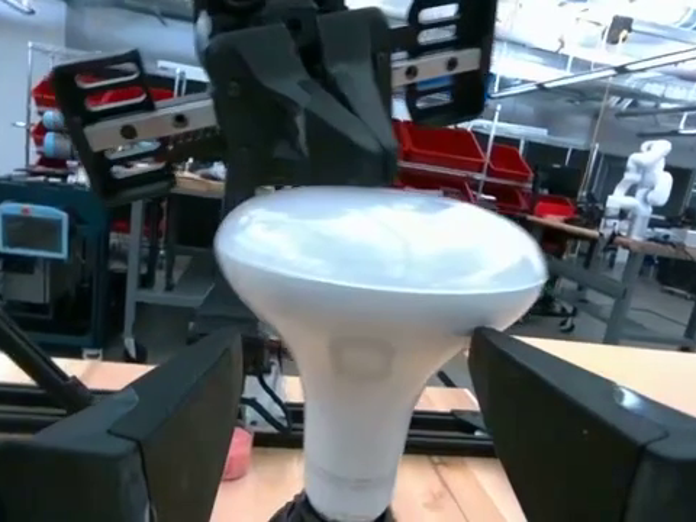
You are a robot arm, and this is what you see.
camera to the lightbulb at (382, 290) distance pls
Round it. 0.1 m.
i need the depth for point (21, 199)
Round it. 2.0 m.
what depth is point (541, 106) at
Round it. 4.8 m.
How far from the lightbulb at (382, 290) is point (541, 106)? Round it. 5.3 m.
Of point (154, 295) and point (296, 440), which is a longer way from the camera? Point (154, 295).
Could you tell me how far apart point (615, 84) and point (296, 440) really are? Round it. 5.3 m.
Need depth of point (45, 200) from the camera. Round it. 2.0 m.
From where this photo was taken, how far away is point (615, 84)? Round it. 4.7 m.
